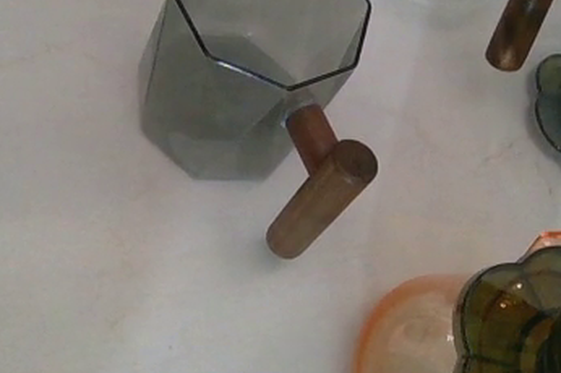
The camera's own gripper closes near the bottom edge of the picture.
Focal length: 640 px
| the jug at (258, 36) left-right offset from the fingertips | Left: 2 mm. |
